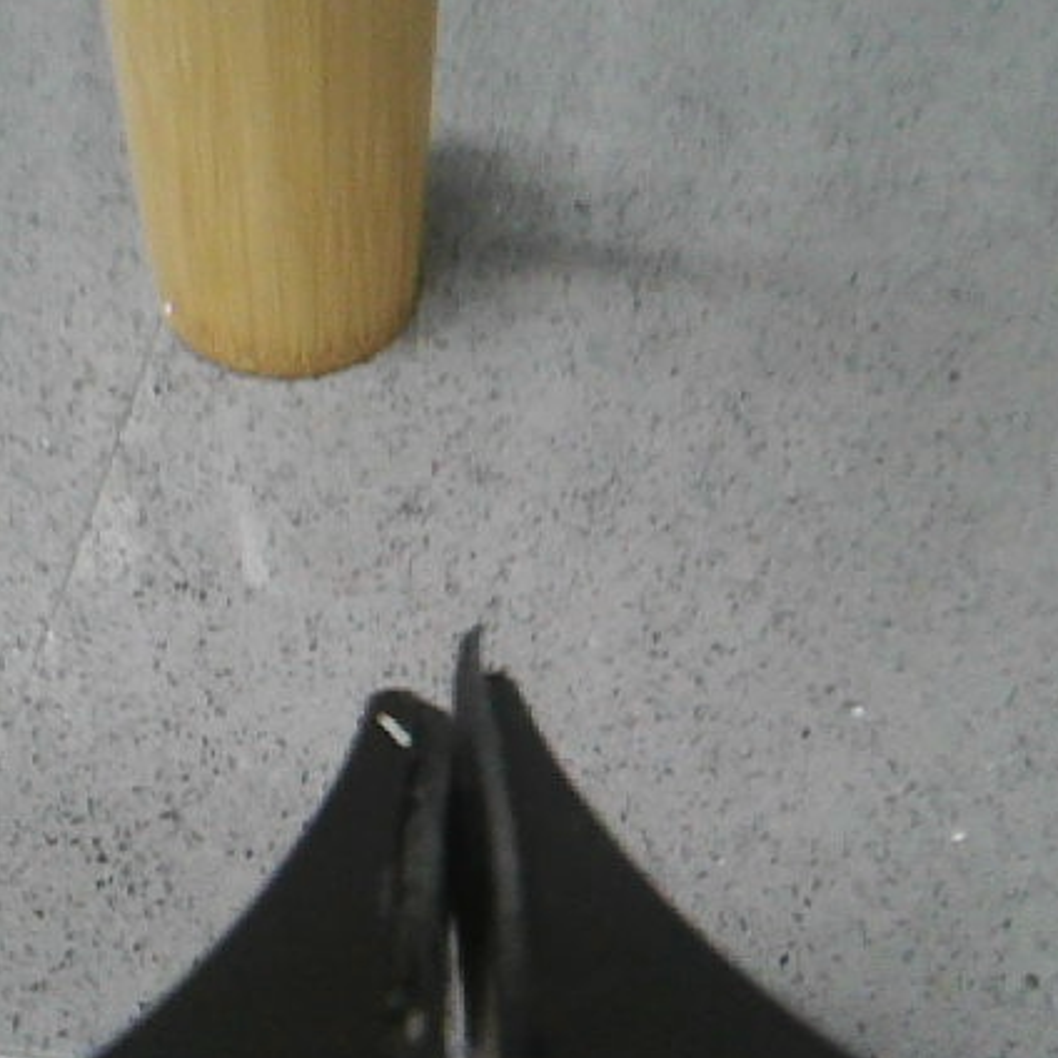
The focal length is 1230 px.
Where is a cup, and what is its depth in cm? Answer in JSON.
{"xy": [273, 58], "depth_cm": 26.9}
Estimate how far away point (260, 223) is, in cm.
30.9
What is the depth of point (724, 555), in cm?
32.7
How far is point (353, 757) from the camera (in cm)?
9.8
